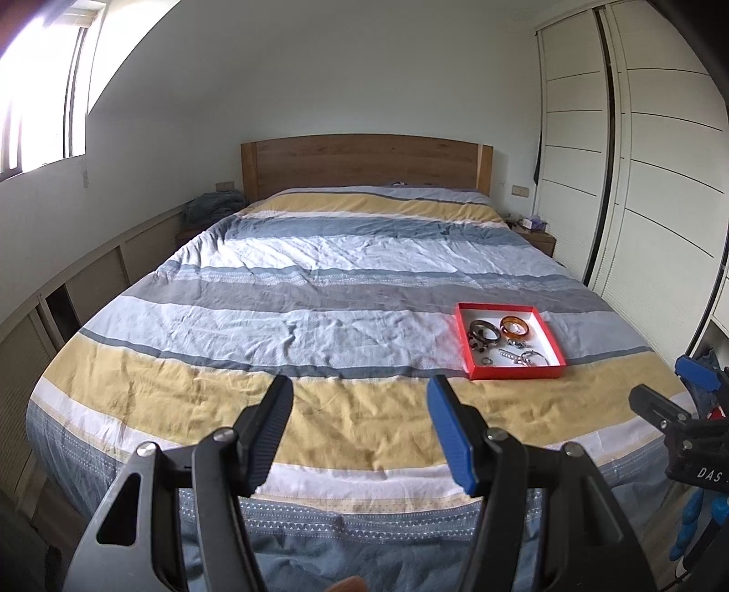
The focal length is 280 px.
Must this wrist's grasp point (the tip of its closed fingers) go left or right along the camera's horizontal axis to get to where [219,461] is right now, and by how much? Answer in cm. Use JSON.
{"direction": "left", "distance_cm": 3.8}

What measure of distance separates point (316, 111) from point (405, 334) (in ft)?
6.030

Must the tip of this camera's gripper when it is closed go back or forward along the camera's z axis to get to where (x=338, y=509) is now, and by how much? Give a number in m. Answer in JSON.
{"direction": "forward", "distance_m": 0.141}

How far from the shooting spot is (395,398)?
0.425 meters

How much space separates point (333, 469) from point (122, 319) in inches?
26.36

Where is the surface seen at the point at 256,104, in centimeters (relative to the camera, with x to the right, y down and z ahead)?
(-77.2, -149.8, 156.4)

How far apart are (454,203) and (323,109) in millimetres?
1148

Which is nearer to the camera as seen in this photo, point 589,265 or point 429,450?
point 429,450

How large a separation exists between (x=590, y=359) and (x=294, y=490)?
0.642m

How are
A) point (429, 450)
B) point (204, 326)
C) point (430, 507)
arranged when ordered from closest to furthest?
point (430, 507)
point (429, 450)
point (204, 326)

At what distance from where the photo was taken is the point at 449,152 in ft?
5.685

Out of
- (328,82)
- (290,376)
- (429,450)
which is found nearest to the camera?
(429,450)

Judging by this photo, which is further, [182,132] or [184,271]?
[182,132]

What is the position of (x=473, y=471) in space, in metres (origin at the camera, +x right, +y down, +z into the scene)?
(0.032, 0.046, 0.064)

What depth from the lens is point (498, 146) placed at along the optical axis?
172.5 centimetres

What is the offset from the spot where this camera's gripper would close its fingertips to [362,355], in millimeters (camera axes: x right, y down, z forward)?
(3, 56, 383)

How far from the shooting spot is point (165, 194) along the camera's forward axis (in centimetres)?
146.6

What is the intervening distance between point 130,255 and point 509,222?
2657mm

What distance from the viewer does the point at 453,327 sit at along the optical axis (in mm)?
594

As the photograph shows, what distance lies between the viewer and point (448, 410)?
0.090 metres

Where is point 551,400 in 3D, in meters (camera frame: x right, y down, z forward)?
(0.338, 0.165, 0.391)

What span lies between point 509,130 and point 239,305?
224.5cm

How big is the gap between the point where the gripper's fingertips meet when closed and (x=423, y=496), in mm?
259

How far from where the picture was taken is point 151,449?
0.059 meters

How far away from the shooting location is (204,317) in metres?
0.600

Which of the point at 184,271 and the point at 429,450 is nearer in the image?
the point at 429,450

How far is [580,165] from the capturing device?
1277 mm
